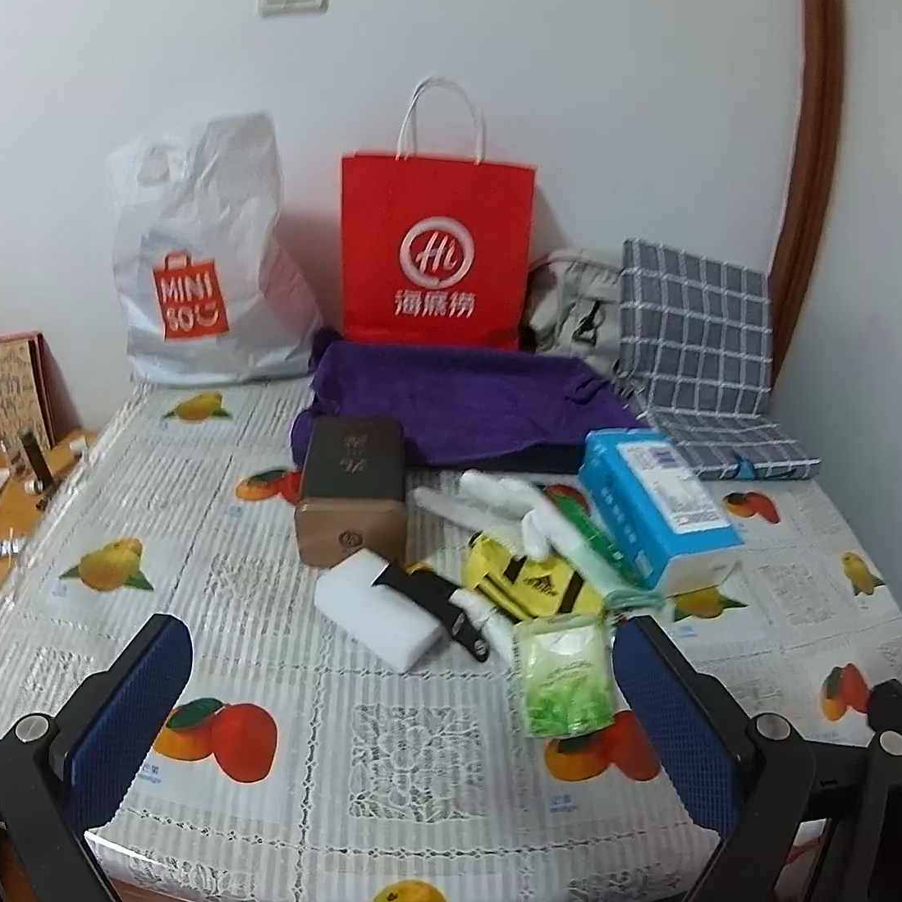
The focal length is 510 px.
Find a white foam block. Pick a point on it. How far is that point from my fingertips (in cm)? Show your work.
Where the fingertips would meet: at (403, 606), depth ~ 13.1 cm
White foam block: at (391, 624), depth ~ 30.9 cm
Ahead = object depth - fingertip depth = 30.9 - 13.1 = 17.8 cm
Right of the fingertips ~ -0.8 cm
Down from the fingertips ~ 5.9 cm
Total distance = sqrt(ahead**2 + right**2 + down**2) = sqrt(17.8**2 + (-0.8)**2 + 5.9**2) = 18.8 cm
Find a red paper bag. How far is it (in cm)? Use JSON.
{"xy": [437, 232], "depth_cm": 54.3}
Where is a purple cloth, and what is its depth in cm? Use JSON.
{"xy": [464, 406], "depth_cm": 57.5}
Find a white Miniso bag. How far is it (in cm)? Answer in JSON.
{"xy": [217, 303], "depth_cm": 50.3}
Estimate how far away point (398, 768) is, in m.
0.262
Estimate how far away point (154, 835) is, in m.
0.209
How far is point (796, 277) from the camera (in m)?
0.613
